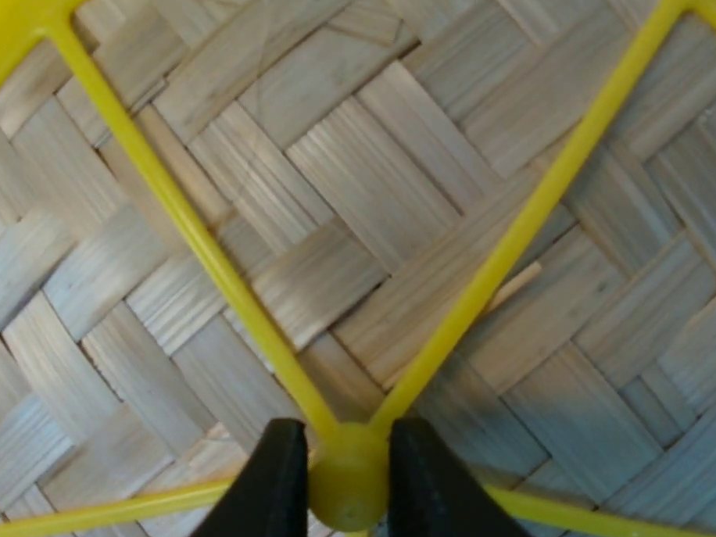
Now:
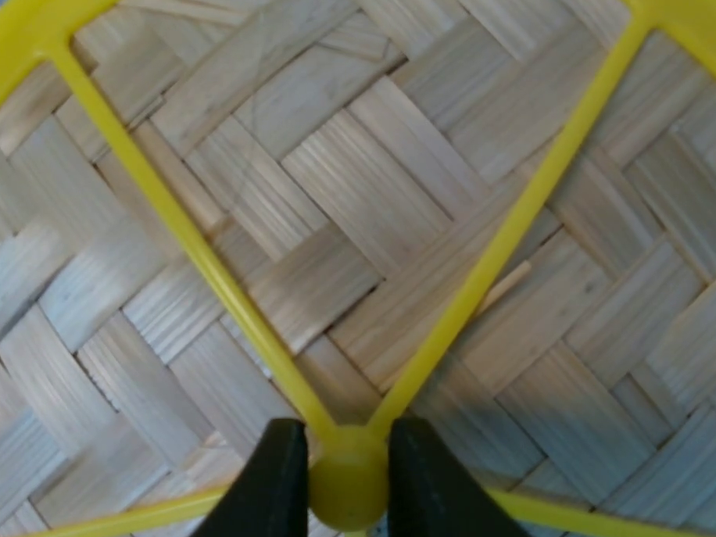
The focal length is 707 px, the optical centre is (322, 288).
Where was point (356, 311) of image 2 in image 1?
moved
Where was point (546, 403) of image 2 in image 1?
moved
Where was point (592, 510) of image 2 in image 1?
moved
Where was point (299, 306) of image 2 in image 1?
moved
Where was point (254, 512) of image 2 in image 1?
on the gripper
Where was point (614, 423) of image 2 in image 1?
moved
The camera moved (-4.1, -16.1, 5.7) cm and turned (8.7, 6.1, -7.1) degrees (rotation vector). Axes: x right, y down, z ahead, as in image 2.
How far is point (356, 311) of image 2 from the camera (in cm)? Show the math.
Same point in image 1: it moved, so can't triangulate
Estimated depth: about 14.4 cm
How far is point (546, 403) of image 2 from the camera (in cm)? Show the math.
Same point in image 1: it moved, so can't triangulate
Estimated depth: about 13.9 cm
